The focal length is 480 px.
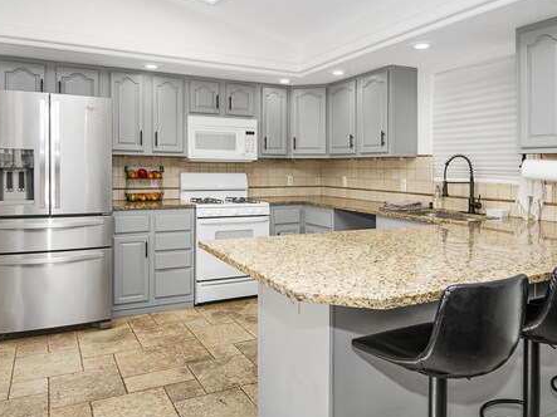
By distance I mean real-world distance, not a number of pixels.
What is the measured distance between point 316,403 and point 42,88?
3.61 metres

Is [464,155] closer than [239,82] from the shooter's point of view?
Yes

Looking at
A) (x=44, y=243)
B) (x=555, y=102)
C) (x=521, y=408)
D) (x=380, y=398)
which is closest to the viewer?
(x=380, y=398)

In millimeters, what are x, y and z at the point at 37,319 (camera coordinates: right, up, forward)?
(-1865, -860, 3640)

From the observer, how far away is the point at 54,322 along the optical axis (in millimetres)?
3698

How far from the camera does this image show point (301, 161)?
19.5 ft

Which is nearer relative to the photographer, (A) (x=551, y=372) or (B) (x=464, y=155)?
(A) (x=551, y=372)

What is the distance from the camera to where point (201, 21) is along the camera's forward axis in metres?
4.44

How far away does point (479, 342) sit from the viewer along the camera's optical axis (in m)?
1.39

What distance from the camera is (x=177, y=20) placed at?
4.32 meters

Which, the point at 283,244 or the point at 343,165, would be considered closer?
the point at 283,244

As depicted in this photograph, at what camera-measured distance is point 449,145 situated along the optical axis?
14.3ft

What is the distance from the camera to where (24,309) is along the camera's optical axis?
3.60 meters

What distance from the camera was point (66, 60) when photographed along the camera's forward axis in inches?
163

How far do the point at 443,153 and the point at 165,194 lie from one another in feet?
9.13

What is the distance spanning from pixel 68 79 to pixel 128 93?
0.52 meters

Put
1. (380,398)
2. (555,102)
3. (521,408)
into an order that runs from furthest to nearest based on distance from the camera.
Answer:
(555,102)
(521,408)
(380,398)

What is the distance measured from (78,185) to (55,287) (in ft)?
2.67

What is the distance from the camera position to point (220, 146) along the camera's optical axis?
16.0ft

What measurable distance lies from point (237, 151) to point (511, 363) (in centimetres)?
343

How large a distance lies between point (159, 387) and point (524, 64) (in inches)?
121

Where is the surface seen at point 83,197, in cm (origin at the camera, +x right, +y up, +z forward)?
(-154, 8, 377)

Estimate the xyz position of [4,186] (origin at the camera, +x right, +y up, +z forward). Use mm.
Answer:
(-2060, 164, 3561)
